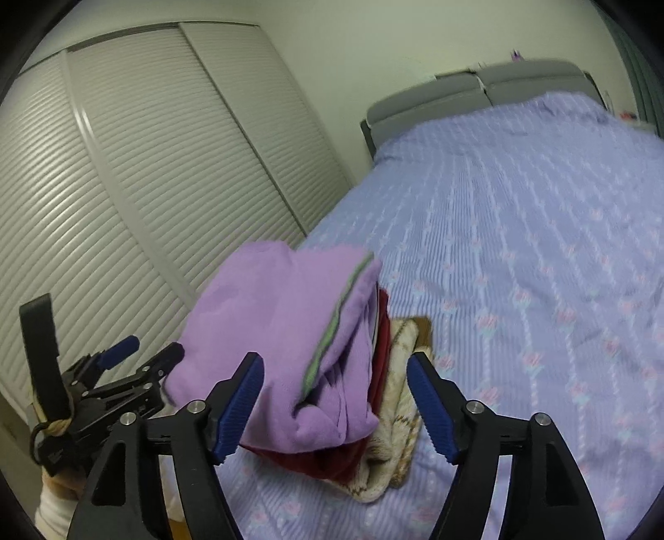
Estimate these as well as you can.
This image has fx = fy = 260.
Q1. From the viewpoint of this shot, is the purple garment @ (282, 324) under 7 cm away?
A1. No

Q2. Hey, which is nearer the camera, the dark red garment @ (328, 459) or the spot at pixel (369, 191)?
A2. dark red garment @ (328, 459)

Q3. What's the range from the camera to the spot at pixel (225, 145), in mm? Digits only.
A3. 1213

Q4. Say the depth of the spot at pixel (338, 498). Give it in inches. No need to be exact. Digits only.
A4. 8

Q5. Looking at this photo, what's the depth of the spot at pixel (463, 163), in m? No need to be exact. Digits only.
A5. 0.69

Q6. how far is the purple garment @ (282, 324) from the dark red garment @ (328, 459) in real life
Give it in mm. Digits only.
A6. 94

